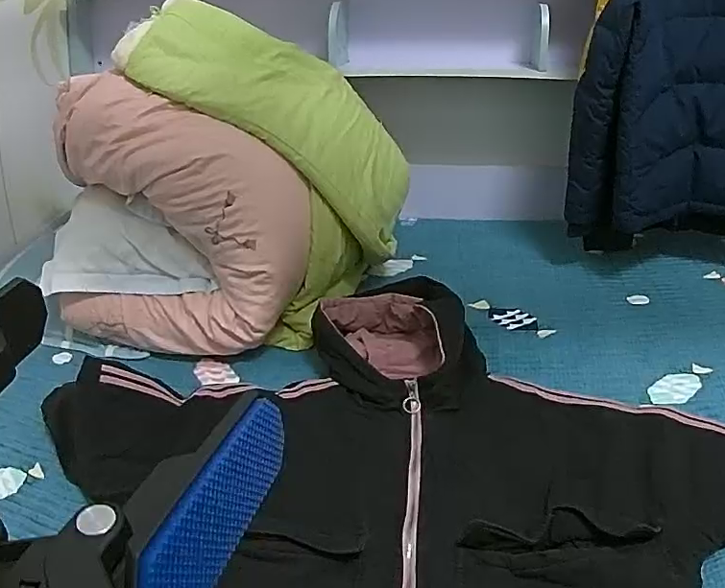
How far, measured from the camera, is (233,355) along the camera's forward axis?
990mm

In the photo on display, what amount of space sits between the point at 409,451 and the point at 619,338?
452mm

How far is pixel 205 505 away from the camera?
96mm

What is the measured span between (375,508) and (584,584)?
0.801 ft

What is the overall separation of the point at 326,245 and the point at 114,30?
90.5 cm

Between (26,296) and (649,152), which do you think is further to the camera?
(649,152)

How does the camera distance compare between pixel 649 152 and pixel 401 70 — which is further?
pixel 401 70

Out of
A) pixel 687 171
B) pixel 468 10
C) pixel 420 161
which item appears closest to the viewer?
pixel 687 171

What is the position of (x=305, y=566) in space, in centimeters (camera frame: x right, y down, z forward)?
(-7.2, 27.8, 56.7)

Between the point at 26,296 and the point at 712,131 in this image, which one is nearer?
the point at 26,296

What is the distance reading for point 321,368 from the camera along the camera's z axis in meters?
0.947

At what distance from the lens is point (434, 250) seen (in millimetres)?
1309

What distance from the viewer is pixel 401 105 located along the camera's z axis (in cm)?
134.4

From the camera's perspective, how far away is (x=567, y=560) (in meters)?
0.524

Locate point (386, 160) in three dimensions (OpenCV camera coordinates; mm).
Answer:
(42, -251, 1109)

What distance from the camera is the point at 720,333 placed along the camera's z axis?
0.912 meters

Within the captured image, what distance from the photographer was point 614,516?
55.7 centimetres

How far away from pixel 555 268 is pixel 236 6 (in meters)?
0.938

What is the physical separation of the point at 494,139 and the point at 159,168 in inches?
31.48

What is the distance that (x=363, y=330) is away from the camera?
951mm

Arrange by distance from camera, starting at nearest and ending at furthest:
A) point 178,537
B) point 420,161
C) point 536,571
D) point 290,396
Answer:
point 178,537
point 536,571
point 290,396
point 420,161

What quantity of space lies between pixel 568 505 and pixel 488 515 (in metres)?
0.092

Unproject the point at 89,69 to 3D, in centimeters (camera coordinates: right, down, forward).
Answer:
(-76.5, -55.6, 139.3)
